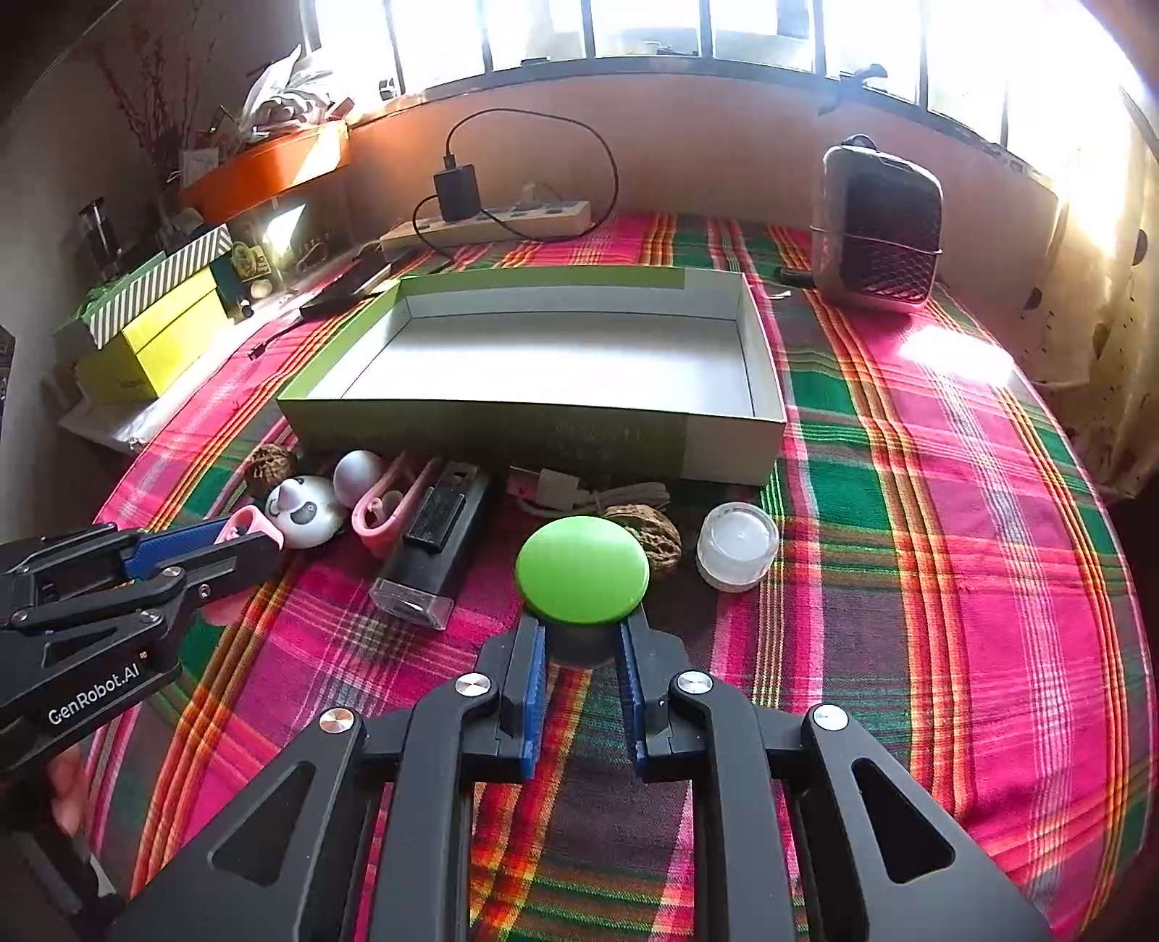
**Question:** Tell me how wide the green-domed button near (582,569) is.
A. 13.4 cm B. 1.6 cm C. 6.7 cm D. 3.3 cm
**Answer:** D. 3.3 cm

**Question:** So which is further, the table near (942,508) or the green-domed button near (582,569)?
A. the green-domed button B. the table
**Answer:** B. the table

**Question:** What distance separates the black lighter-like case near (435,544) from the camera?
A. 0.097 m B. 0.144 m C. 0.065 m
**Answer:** B. 0.144 m

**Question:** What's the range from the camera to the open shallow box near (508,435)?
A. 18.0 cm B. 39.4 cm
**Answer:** A. 18.0 cm

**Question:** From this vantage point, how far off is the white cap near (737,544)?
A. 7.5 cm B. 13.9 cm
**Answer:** B. 13.9 cm

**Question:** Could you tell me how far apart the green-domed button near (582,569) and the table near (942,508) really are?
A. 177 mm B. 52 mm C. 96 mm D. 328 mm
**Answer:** A. 177 mm

